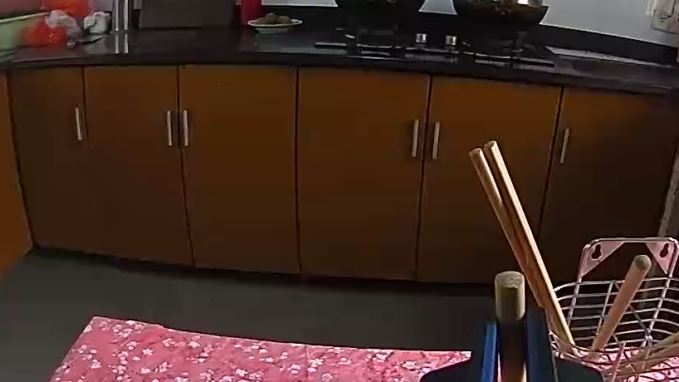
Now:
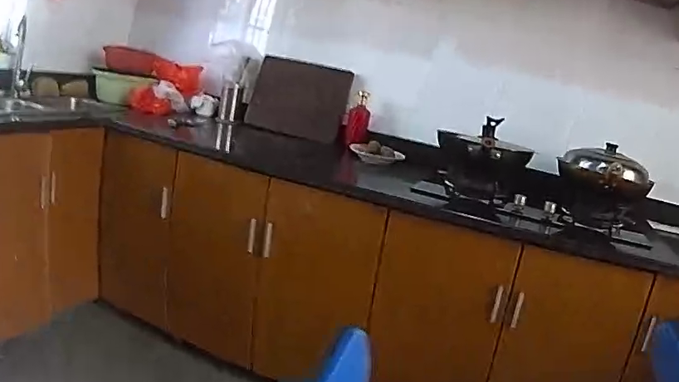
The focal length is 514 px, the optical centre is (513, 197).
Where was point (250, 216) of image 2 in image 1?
[164, 109]
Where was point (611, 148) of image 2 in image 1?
out of view
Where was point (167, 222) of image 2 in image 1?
[85, 142]
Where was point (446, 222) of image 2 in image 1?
[353, 67]
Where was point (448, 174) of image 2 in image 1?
[348, 29]
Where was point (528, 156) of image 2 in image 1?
out of view
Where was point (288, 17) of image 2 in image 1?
out of view
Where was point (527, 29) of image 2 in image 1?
out of view
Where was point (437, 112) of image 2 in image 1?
out of view
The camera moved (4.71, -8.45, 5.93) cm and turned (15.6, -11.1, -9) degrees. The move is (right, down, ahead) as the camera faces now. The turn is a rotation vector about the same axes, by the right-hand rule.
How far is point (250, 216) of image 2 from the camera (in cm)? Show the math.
Same point in image 1: (164, 109)
Lens distortion: too large to triangulate
Depth ≈ 138.7 cm
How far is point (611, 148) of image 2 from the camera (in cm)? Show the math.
Same point in image 1: out of view, so can't triangulate
Depth ≈ 161.5 cm
